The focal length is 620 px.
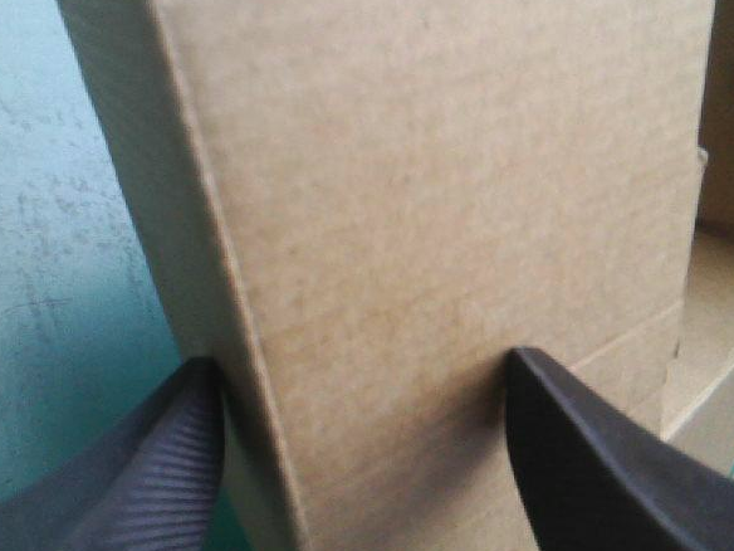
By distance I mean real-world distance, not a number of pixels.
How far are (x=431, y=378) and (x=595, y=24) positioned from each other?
64 mm

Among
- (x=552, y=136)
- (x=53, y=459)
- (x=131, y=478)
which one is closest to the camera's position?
(x=131, y=478)

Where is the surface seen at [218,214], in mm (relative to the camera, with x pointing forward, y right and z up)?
(77, -19, 8)

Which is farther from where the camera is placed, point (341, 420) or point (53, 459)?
point (53, 459)

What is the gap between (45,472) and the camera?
305mm

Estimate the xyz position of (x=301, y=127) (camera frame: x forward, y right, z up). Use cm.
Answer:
(7.9, -0.8, 1.9)

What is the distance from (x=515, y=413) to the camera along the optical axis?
0.11 meters

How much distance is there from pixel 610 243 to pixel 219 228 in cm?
7.9

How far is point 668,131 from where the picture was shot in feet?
0.39

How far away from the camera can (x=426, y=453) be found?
4.59 inches

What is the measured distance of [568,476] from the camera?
0.09 m

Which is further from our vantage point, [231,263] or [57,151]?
[57,151]

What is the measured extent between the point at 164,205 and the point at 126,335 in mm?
259

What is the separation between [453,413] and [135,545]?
5.8 centimetres

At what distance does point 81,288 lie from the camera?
335mm

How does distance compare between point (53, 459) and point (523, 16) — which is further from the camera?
point (53, 459)

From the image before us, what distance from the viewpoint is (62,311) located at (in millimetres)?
327

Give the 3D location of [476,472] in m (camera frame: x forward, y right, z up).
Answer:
(0.128, 0.022, -0.039)

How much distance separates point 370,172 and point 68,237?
301mm

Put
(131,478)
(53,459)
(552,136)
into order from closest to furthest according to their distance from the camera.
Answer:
(131,478) < (552,136) < (53,459)

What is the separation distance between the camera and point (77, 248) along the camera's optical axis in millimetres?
340

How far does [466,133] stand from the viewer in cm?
9.3
